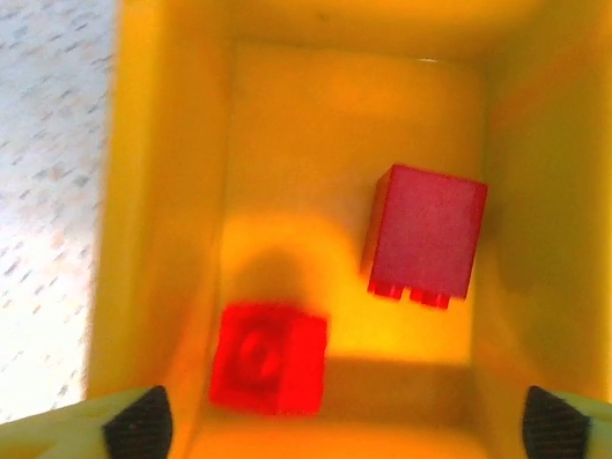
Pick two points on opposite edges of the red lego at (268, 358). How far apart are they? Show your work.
Real span ≈ 3.2 cm
Edges: (216, 351), (323, 366)
Span in the image = √((323 − 216)² + (366 − 351)²) = 108 px
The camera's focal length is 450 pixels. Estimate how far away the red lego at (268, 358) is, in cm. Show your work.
Distance from the camera = focal length × real span ÷ span in the image = 450 × 3.2 ÷ 108 = 13.3 cm
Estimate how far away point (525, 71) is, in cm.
14.5
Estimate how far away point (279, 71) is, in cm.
17.0
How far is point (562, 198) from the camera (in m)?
0.120
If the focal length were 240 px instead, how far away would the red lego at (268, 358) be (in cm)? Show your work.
Distance from the camera = focal length × real span ÷ span in the image = 240 × 3.2 ÷ 108 = 7.1 cm
